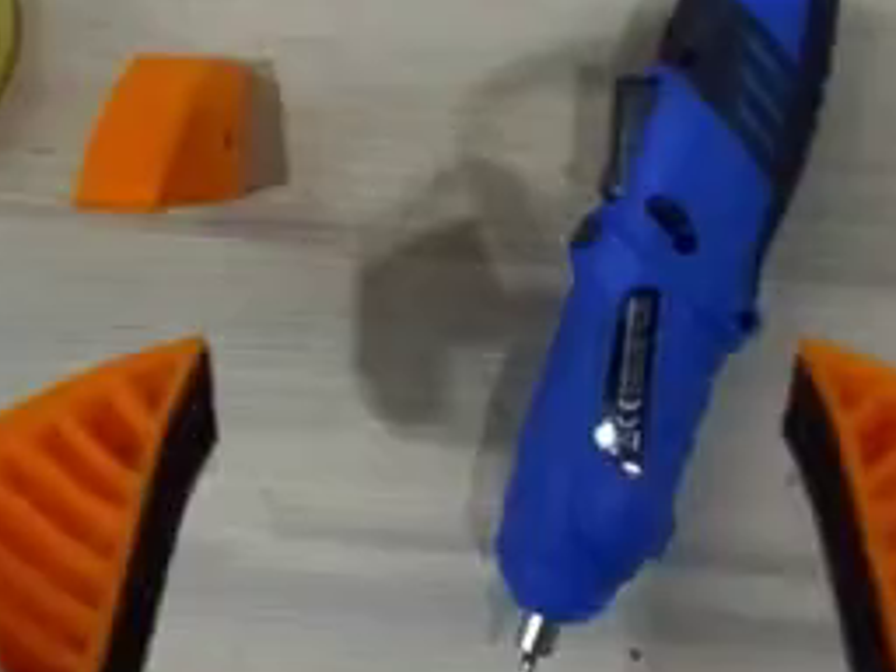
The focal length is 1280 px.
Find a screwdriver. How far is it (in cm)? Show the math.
Location: (677, 397)
Edges: (567, 263), (758, 321)
Size in pixels = √((758 − 567)² + (321 − 263)²) = 200 px
Real size ≈ 5.4 cm
Depth = focal length × real size / size in pixels = 1280 × 5.4 / 200 = 34.6 cm
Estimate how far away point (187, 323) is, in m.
0.389
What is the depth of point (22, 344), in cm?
39.3
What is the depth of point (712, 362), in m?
0.348
